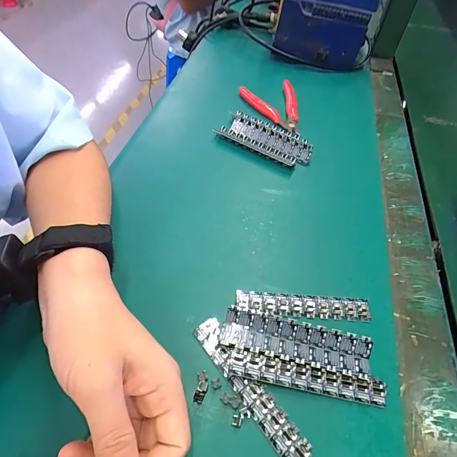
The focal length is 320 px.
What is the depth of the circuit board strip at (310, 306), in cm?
26.2
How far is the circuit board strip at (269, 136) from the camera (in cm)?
40.2
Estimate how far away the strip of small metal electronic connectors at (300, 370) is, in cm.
22.7
